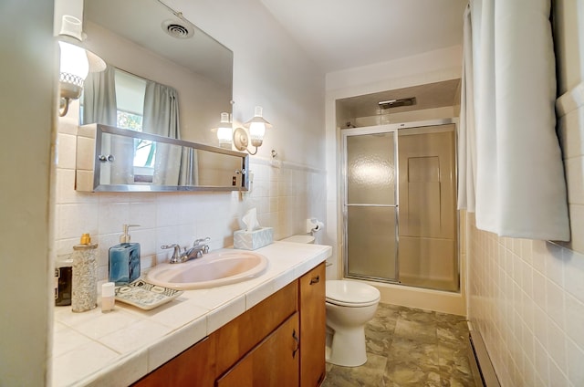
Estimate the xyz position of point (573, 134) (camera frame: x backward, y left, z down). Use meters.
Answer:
(-0.60, -0.66, -0.14)

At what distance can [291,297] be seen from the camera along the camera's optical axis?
3.61 feet

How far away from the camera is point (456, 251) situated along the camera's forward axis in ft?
8.62

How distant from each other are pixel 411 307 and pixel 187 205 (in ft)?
7.91

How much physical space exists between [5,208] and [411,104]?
3.35 meters

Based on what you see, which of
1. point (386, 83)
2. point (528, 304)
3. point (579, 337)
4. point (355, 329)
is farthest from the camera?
point (386, 83)

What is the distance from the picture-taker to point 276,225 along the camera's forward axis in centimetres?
189

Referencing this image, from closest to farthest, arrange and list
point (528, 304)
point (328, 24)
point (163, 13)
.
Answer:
point (528, 304)
point (163, 13)
point (328, 24)

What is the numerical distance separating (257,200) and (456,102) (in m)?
2.48

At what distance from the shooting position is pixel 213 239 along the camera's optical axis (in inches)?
53.4

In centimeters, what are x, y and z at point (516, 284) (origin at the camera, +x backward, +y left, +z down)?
(-109, -97, 39)

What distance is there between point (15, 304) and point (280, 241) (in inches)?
60.0

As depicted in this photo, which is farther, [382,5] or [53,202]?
[382,5]

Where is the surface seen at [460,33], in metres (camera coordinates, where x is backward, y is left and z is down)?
(-2.14, -1.42, -1.35)

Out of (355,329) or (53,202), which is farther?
(355,329)

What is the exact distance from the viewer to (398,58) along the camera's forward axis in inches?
100

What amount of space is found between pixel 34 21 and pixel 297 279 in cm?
109

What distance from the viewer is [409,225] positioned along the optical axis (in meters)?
3.12

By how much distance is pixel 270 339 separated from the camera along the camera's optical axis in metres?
0.94

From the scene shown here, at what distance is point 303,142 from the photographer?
2.35m

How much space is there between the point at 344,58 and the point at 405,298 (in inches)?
99.0

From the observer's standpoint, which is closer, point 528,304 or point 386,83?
point 528,304

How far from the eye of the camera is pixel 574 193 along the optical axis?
603 mm
